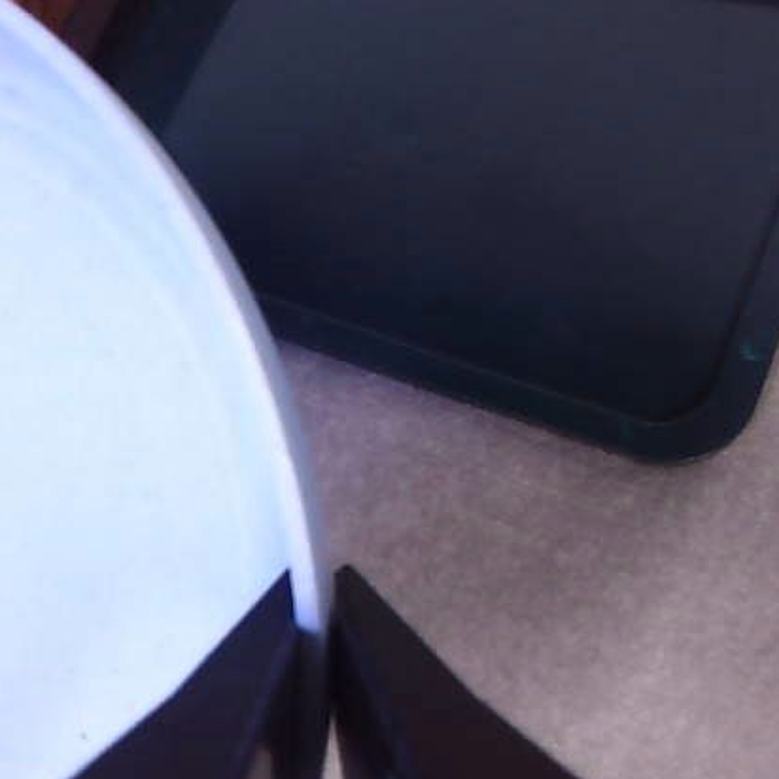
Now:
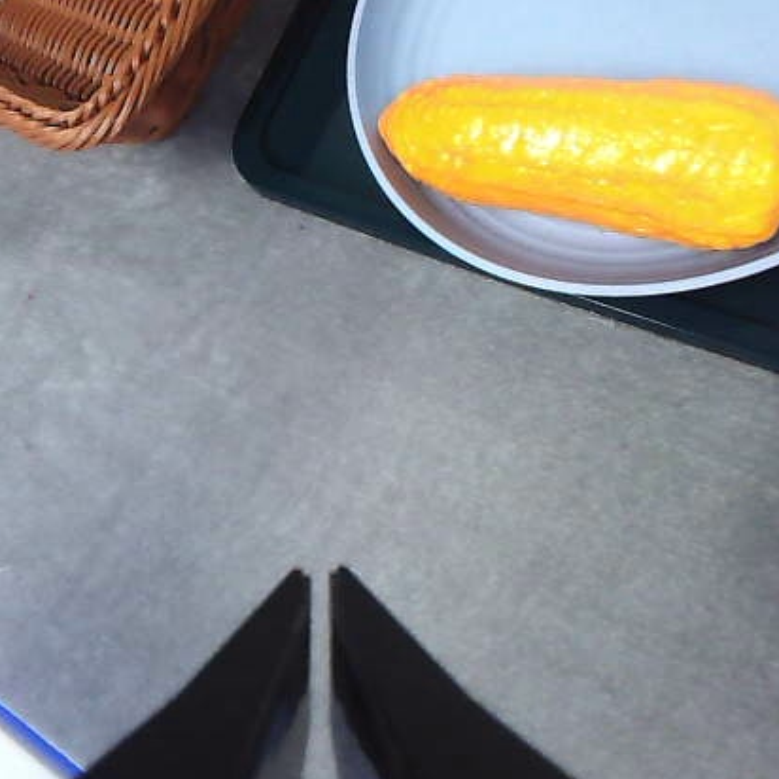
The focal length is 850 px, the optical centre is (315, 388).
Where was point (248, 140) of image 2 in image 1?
hidden
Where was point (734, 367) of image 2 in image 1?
[524, 431]
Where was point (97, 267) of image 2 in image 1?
out of view
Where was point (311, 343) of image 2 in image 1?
hidden
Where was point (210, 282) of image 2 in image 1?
hidden
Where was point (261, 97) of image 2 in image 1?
hidden
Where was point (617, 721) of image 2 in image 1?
out of view
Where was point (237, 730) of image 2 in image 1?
on the gripper
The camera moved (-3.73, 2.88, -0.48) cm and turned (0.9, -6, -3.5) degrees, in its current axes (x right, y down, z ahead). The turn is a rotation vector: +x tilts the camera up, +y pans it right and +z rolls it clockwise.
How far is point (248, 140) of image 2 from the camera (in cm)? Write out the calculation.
In image 1: hidden, so can't triangulate
Depth ≈ 35.2 cm
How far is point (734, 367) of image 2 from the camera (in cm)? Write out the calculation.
In image 1: (524, 431)
Lens distortion: small
Corrected for the turn = (524, 431) rotated by (-0.9, 6, 3.5) degrees = (618, 462)
Shift in x = 618 - 734 = -116 px
Pixels from centre = 618 - 315 = 303 px
Depth = (focal length × move right - pixels from centre × move ahead) / shift = (850 × (-3.73) - 303 × (-0.48)) / (-116) = (-3170.5 - (-145.44)) / (-116) = -3025.06 / (-116) = 26.1 cm
